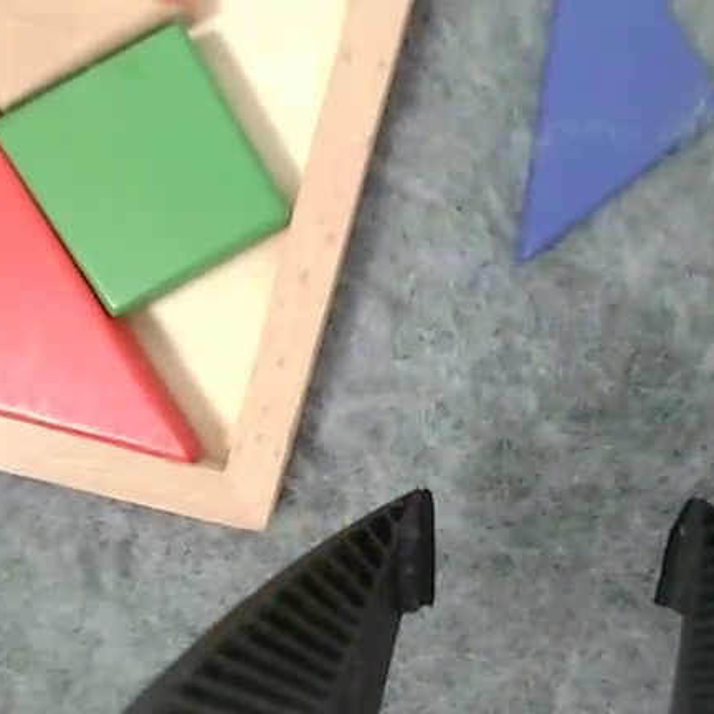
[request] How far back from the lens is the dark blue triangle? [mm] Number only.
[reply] 142
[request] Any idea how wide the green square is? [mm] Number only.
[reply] 36
